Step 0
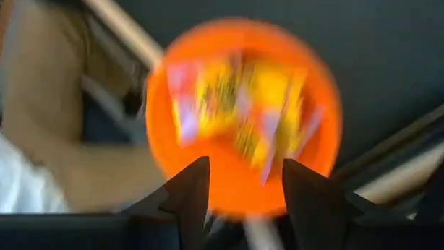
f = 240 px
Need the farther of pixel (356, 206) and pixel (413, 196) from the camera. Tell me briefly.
Looks like pixel (413, 196).
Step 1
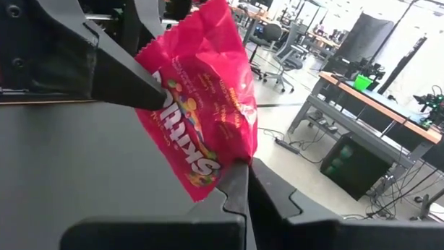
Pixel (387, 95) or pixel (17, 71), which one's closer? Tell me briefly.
I'd say pixel (17, 71).
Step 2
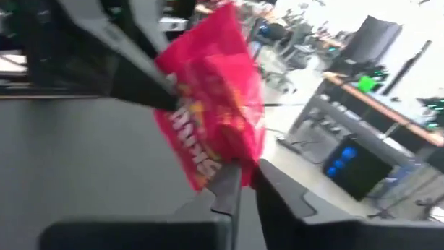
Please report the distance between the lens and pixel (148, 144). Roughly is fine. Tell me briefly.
53 centimetres or so.
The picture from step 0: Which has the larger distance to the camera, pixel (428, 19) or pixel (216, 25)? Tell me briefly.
Pixel (216, 25) is further.
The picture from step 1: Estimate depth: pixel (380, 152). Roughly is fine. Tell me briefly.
I'd estimate 212 centimetres.
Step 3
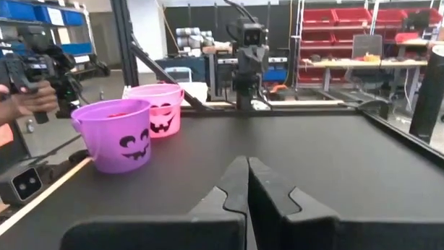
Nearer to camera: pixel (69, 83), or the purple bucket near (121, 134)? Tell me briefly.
Should be the purple bucket near (121, 134).
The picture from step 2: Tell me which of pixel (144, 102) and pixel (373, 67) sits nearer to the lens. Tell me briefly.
Going with pixel (144, 102).
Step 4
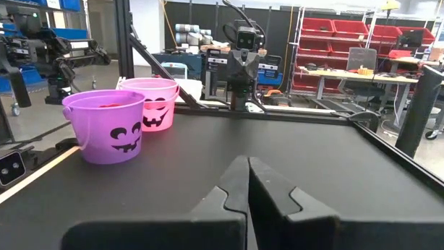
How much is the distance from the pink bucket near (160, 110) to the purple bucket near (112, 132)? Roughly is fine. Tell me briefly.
I get 18 centimetres.
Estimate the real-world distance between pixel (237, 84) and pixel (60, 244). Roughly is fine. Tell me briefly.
I get 71 centimetres.
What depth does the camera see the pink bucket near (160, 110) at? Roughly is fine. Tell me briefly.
About 59 centimetres.
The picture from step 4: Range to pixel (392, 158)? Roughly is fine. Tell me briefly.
It's roughly 53 centimetres from the lens.
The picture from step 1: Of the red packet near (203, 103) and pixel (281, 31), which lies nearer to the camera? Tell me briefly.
the red packet near (203, 103)
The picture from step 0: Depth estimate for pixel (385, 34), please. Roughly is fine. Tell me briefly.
Close to 22 centimetres.
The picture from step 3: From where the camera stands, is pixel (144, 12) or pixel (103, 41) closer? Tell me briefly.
Pixel (144, 12) is nearer the lens.
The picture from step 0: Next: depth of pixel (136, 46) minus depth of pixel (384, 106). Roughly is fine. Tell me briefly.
Pixel (136, 46) is 8 centimetres farther back.
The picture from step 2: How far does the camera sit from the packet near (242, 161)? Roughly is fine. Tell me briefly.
Around 10 centimetres.
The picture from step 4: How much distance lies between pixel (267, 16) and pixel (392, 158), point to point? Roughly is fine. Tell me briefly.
Around 383 centimetres, point to point.
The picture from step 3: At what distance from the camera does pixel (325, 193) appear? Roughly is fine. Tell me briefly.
37 centimetres, roughly.
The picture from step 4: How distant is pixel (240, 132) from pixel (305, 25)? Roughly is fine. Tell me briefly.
approx 385 centimetres
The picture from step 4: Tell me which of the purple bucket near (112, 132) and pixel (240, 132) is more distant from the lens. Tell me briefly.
It's pixel (240, 132).
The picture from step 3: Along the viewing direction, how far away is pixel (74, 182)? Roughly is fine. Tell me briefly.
Its depth is about 43 centimetres.
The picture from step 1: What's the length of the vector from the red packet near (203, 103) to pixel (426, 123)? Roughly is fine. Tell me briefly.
It comes to 283 centimetres.
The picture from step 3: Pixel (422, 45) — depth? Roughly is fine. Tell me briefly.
Close to 325 centimetres.
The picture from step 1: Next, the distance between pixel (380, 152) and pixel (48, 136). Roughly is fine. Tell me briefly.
About 247 centimetres, straight-line.
